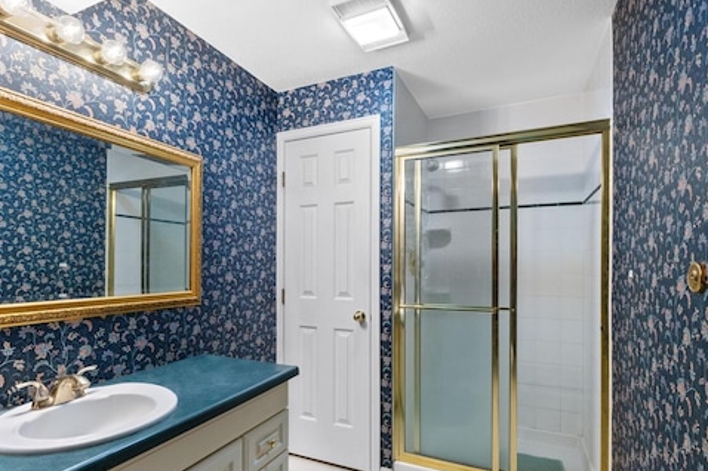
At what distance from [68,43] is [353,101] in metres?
1.49

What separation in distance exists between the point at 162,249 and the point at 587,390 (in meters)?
2.57

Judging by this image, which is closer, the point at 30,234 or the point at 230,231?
the point at 30,234

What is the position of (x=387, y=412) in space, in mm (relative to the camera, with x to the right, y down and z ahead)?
(196, 1070, 2277)

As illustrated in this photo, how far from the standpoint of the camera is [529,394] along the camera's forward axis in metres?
2.71

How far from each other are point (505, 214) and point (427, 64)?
1001 mm

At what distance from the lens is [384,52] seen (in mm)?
2201

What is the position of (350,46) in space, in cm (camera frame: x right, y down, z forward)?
(-3, -103, 215)

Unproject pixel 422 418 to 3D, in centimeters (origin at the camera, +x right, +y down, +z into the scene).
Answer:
(41, 111, 229)

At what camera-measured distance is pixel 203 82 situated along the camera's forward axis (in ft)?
6.83

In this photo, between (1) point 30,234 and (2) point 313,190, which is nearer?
(1) point 30,234

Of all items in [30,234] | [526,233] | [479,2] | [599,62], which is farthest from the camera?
[526,233]

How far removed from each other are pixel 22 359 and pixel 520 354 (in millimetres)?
2800

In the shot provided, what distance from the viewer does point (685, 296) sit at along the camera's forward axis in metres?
1.02

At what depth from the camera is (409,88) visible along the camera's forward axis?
267 centimetres

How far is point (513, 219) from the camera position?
85.4 inches

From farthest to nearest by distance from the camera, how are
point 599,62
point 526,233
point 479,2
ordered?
1. point 526,233
2. point 599,62
3. point 479,2

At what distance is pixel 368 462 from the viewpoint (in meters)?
2.28

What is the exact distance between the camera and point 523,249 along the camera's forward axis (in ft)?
9.15

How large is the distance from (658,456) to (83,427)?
1.88 meters

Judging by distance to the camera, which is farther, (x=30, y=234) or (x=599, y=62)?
(x=599, y=62)

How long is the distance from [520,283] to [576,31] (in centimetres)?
159

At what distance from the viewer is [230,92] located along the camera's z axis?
2277mm
